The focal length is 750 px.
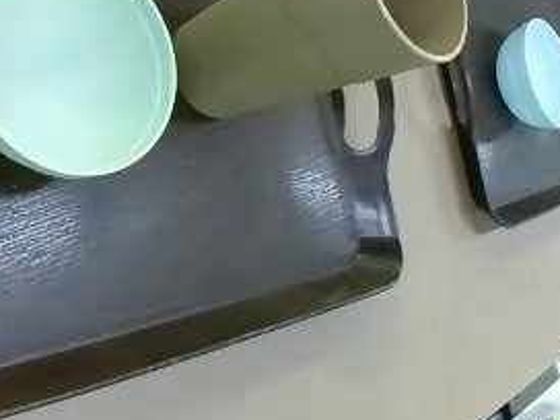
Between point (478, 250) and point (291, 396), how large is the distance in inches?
10.56

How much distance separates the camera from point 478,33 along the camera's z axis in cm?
71.9

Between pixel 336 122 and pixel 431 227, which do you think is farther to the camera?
pixel 431 227

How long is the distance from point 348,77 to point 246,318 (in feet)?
0.510

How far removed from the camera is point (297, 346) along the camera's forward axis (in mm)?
485

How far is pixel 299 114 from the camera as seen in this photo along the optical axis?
0.514 metres

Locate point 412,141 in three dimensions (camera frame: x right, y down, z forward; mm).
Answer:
(111, -57, 614)

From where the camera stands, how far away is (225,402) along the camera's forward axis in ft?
1.434

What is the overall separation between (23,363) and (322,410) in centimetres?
21.9

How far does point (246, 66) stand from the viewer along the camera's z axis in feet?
1.292

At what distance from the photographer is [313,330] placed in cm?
49.9

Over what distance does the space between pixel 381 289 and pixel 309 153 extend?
0.347 ft

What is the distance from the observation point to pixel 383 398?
0.538m

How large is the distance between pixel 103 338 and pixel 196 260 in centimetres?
7.7

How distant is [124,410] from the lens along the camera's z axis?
388 mm

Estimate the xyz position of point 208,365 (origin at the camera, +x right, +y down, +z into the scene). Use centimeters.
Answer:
(-4.2, 9.2, 43.3)

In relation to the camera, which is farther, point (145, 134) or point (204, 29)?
point (204, 29)

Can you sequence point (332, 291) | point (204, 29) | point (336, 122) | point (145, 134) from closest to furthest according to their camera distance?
point (145, 134) < point (204, 29) < point (332, 291) < point (336, 122)

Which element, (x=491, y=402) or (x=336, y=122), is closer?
(x=336, y=122)

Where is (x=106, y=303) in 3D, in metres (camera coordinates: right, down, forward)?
(-0.092, 0.050, 0.387)

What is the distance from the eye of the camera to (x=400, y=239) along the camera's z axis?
22.90 inches

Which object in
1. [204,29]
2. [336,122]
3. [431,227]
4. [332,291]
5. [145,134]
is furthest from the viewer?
[431,227]

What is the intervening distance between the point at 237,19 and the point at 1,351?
0.686ft
